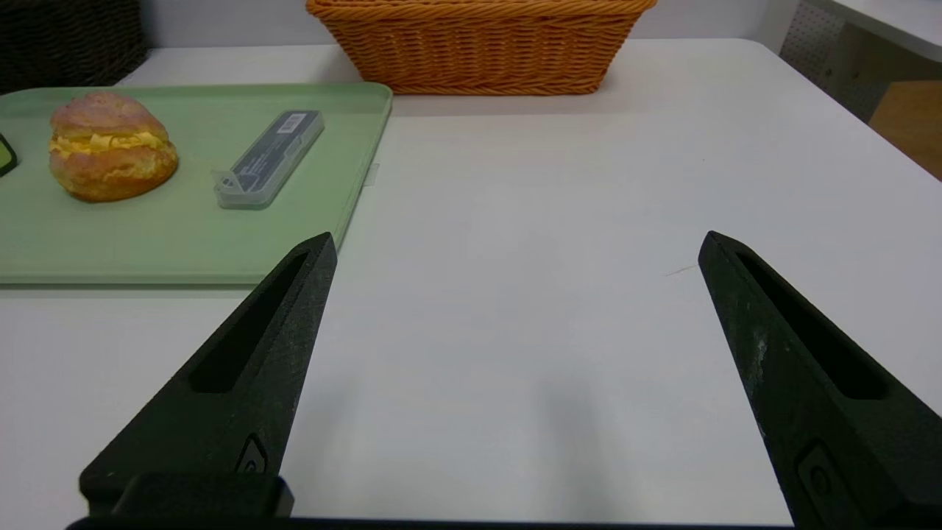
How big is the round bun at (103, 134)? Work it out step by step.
Actual size ≈ 7.0 cm
Opposite edges: (87, 95), (128, 197)
Apparent size = sqrt((128 - 87)^2 + (197 - 95)^2) = 110 px
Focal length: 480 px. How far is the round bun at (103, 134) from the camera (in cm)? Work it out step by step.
Depth = focal length * actual size / apparent size = 480 * 7.0 / 110 = 30.5 cm
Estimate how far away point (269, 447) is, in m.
0.080
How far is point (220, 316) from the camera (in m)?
0.253
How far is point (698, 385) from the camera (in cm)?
21.5
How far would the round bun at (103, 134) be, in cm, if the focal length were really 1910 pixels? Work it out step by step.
Depth = focal length * actual size / apparent size = 1910 * 7.0 / 110 = 121.5 cm
